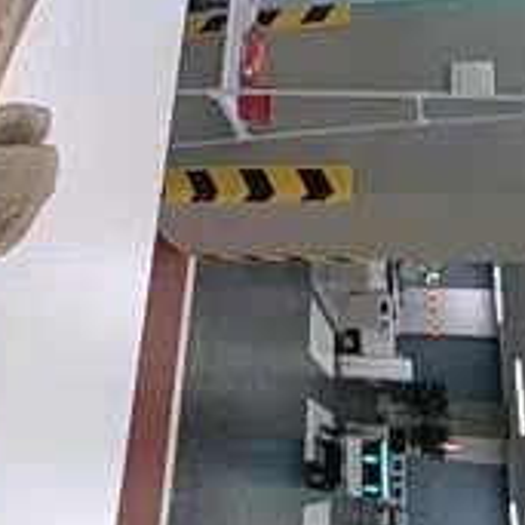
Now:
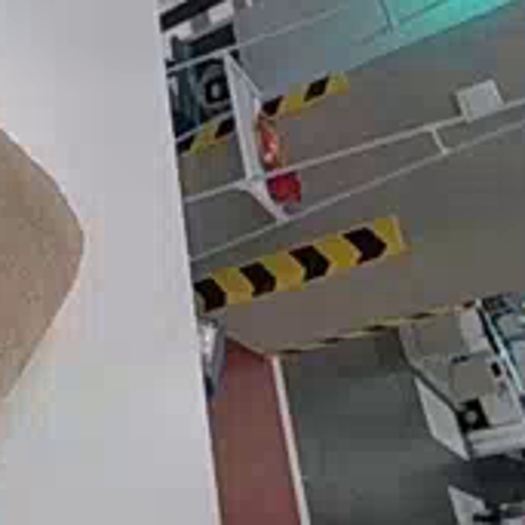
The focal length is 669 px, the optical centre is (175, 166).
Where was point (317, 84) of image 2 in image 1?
[320, 9]
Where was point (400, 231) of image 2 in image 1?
[352, 182]
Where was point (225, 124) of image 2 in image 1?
[215, 20]
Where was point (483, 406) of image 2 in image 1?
[361, 336]
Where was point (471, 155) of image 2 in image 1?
[446, 132]
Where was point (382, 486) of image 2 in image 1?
[251, 388]
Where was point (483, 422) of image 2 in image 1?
[357, 349]
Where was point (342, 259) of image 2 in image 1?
[287, 192]
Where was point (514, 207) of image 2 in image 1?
[465, 193]
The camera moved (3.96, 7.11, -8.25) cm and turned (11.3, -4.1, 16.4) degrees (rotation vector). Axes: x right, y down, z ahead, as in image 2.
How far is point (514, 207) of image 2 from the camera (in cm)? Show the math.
Match in image 1: (465, 193)
Lens distortion: small
With the camera's turn undone = (465, 193) rotated by (-11.3, 4.1, -16.4) degrees = (543, 234)
Shift in x = 543 - 514 = 29 px
Pixels from centre = 543 - 175 = 368 px
Depth = (focal length * move right - pixels from centre * move ahead) / shift = (669 * 3.96 - 368 * (-8.25)) / 29 = (2649.24 - (-3036)) / 29 = 5685.24 / 29 = 196.0 cm
